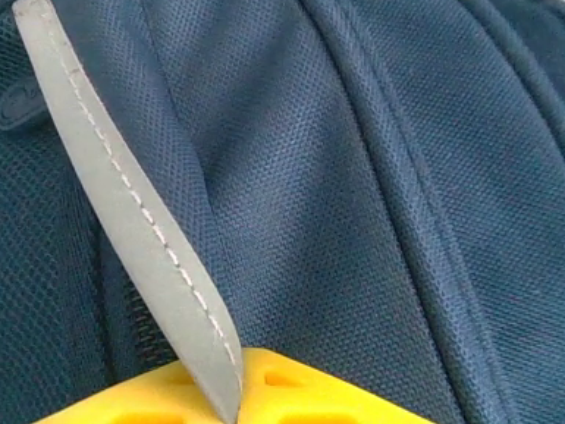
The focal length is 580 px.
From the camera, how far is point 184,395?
0.08m

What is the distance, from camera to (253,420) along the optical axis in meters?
0.07

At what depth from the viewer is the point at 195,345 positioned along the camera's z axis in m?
0.07

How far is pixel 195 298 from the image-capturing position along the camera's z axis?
0.07m

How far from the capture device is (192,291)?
7.3 cm

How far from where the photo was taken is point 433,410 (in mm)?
101
